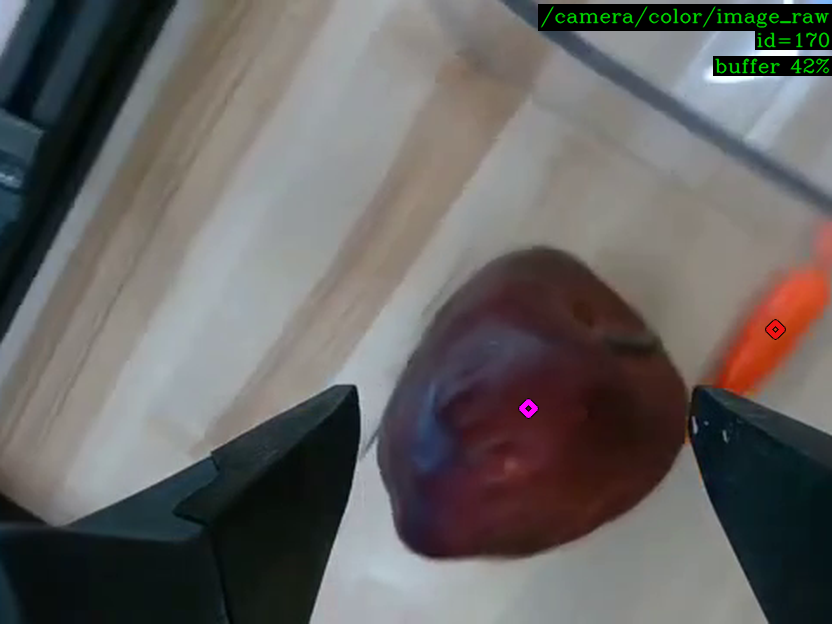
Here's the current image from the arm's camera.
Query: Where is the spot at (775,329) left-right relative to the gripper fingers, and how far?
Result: Lining my fingers up with the spot at (775,329) takes a sideways move of 0.070 m right.
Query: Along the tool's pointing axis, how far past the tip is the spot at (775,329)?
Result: Along the tool axis, the spot at (775,329) sits beyond the tool tip by 0.046 m.
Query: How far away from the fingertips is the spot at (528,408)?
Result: The gap between the jaw tips and the spot at (528,408) is about 0.006 m.
